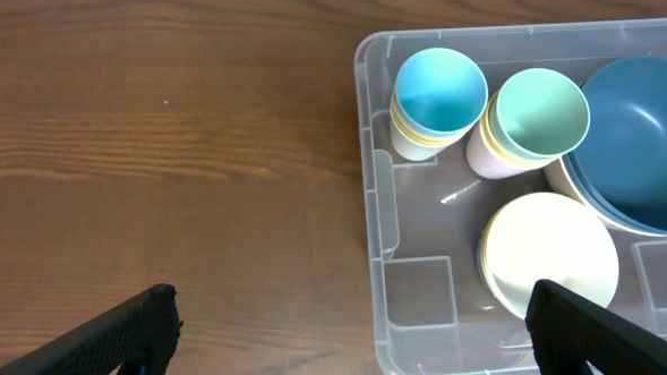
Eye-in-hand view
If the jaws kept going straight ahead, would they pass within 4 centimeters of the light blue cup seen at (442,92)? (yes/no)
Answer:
No.
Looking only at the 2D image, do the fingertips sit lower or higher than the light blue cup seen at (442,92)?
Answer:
In the 2D image, the fingertips appear lower than the light blue cup seen at (442,92).
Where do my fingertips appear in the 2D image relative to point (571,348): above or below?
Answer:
The fingertips appear above point (571,348) in the 2D image.
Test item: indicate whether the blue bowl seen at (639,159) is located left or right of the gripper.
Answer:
Right.
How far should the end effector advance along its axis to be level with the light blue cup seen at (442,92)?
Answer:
25.7 centimeters forward.
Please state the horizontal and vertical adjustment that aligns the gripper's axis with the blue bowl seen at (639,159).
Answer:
It's 31.0 centimeters right and 8.5 centimeters down.
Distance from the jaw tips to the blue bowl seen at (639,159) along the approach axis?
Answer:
Something like 28.2 centimeters.
